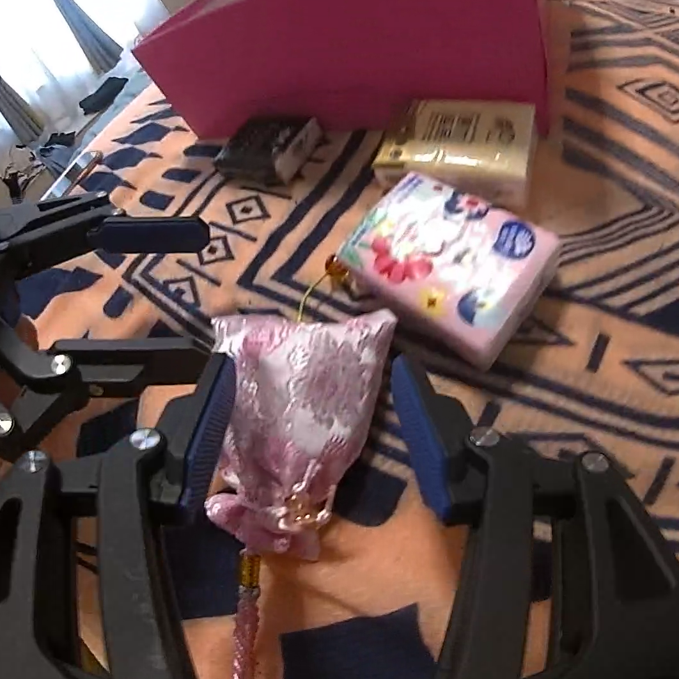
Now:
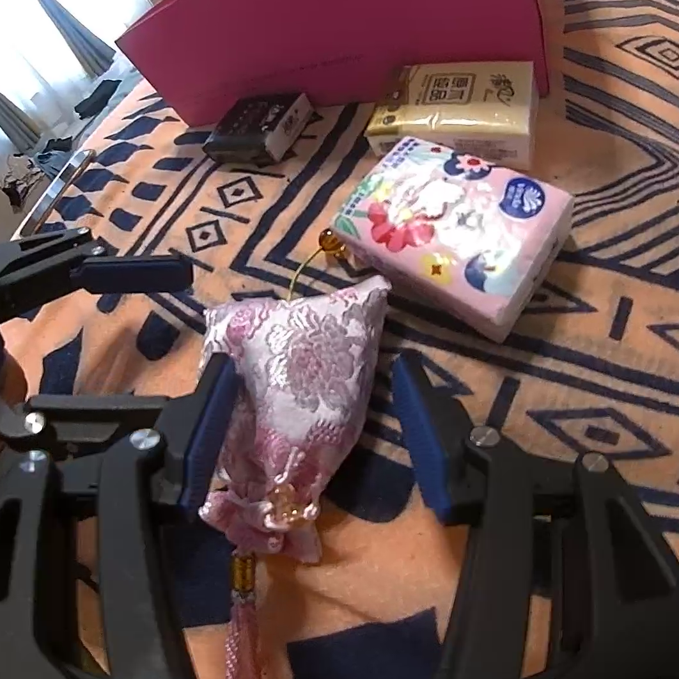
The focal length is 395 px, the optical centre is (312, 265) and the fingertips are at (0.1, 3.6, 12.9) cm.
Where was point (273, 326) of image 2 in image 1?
[294, 346]
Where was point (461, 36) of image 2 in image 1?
[468, 76]
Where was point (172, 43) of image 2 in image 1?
[189, 58]
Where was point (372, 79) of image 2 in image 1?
[380, 107]
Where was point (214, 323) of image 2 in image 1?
[226, 334]
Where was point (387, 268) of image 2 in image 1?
[386, 298]
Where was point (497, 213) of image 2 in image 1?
[490, 253]
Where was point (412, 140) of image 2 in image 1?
[416, 177]
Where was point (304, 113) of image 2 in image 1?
[313, 138]
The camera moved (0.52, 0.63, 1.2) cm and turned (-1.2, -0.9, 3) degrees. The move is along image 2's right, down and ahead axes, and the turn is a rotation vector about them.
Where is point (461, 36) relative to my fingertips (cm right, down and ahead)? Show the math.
In image 1: (468, 76)
Lens distortion: too large to triangulate
Depth ≈ 15.1 cm
Right of the camera ≈ 6.9 cm
Down from the camera ≈ -10.6 cm
Offset = (right, down, depth) − fingertips = (6.9, -10.6, 15.1) − (0.1, 3.6, 12.9) = (6.8, -14.2, 2.2) cm
Would closing now pinch that exact spot? no
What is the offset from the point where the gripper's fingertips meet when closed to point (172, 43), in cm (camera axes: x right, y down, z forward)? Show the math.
In image 1: (189, 58)
Lens distortion: too large to triangulate
Depth ≈ 22.9 cm
Right of the camera ≈ -9.6 cm
Down from the camera ≈ -15.3 cm
Offset = (right, down, depth) − fingertips = (-9.6, -15.3, 22.9) − (0.1, 3.6, 12.9) = (-9.7, -18.9, 10.0) cm
Would closing now pinch that exact spot? no
